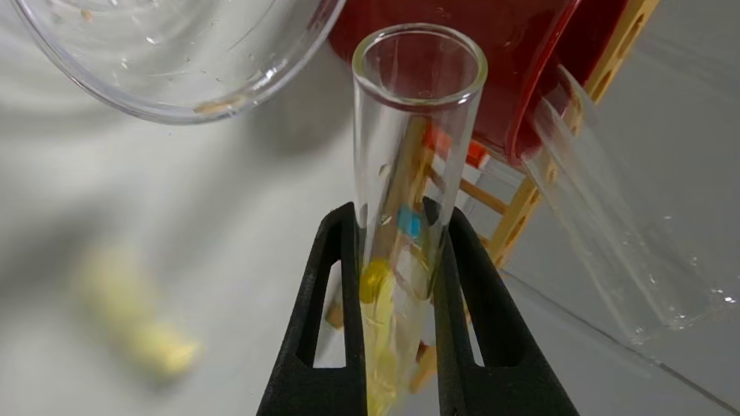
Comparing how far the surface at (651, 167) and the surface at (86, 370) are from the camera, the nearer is the surface at (86, 370).
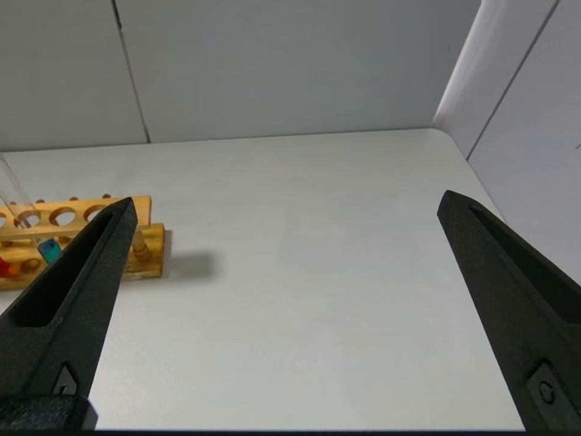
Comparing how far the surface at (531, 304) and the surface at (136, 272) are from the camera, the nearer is the surface at (531, 304).
